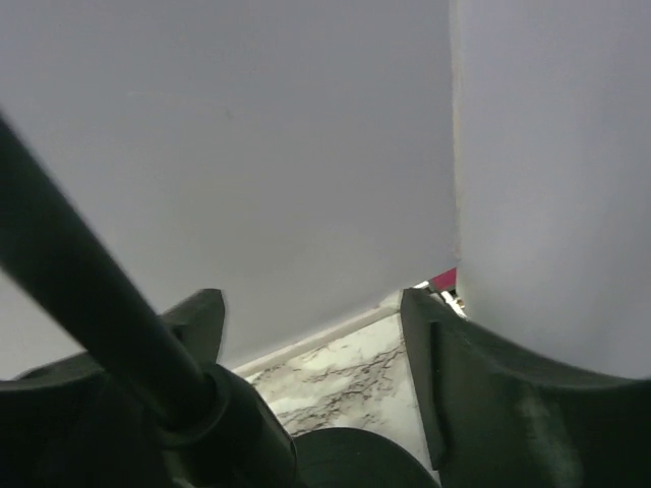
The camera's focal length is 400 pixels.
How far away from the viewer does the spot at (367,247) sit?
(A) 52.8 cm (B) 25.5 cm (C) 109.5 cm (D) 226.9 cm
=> B
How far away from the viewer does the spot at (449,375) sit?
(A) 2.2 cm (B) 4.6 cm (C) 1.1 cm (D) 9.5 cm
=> D
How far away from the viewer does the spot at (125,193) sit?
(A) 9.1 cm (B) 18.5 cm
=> B
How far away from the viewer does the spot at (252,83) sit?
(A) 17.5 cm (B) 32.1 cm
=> A
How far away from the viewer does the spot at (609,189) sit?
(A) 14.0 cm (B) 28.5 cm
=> A
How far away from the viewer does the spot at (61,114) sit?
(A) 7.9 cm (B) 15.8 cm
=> B
